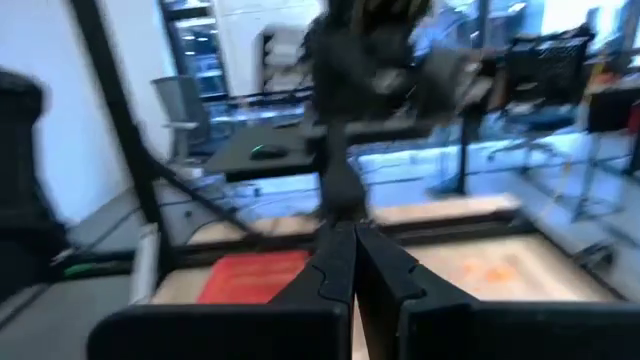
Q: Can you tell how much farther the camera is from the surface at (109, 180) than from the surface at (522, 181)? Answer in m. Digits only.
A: 0.57
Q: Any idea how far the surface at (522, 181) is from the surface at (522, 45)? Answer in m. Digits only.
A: 1.30
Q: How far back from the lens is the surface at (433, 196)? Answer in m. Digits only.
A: 2.63
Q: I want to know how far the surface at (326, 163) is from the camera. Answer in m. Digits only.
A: 0.63
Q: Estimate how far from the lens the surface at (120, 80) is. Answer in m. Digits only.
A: 0.52
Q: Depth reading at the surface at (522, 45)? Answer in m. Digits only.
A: 1.88
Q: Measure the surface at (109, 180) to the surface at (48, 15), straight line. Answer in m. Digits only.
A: 1.52
